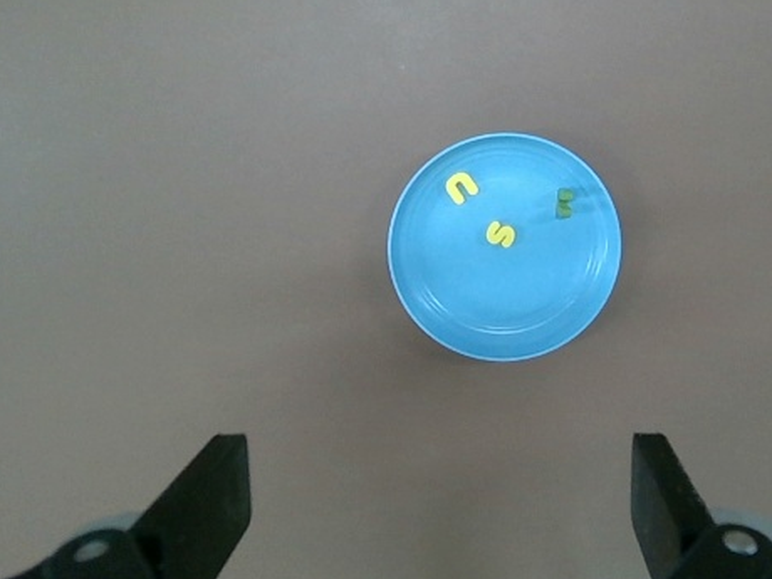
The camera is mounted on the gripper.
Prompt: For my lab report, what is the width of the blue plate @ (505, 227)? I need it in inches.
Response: 7.7 inches

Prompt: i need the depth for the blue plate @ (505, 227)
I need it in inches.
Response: 22.2 inches

